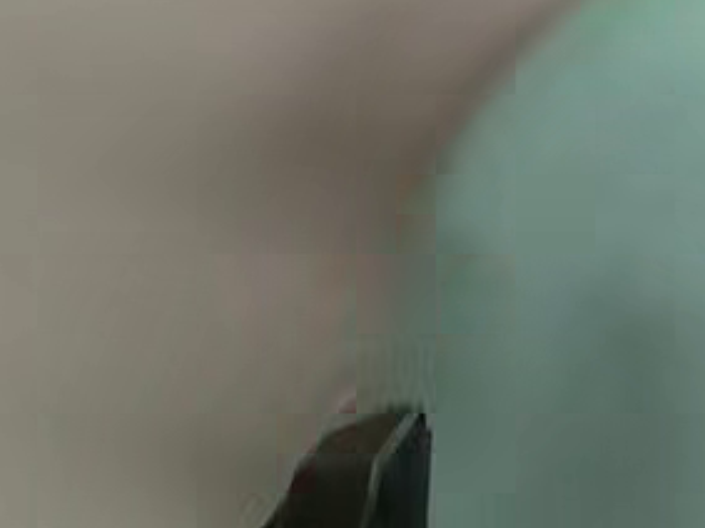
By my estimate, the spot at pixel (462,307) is 13.6cm from the camera.
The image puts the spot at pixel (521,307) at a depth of 13.5cm.
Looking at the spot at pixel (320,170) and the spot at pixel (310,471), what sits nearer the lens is the spot at pixel (310,471).
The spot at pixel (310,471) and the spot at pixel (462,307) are 6.2cm apart.
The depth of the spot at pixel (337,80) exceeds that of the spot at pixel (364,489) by 8.2cm.
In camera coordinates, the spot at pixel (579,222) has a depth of 14.1cm.
